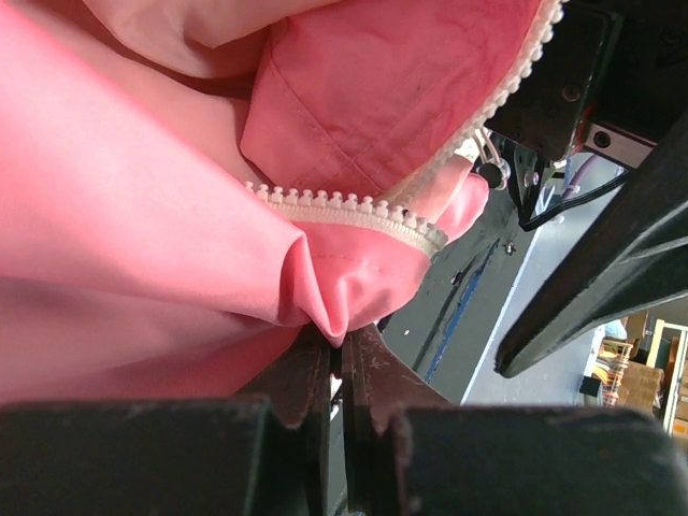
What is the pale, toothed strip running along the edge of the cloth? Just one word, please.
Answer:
Zipper
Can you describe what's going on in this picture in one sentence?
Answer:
A dark gripper is pinching the edge of a pink piece of fabric with a pale zipper, while another black robotic-looking part reaches in from the right.
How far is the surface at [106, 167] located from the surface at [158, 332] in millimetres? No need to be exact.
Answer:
50 millimetres.
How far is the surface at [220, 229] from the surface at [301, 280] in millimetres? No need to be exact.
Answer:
20 millimetres.
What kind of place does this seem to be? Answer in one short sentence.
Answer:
It looks like an indoor workspace with a grey surface and some shelving in the background.
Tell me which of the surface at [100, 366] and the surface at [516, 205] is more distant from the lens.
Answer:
The surface at [516, 205].
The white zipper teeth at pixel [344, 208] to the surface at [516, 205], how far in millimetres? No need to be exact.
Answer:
280 millimetres.
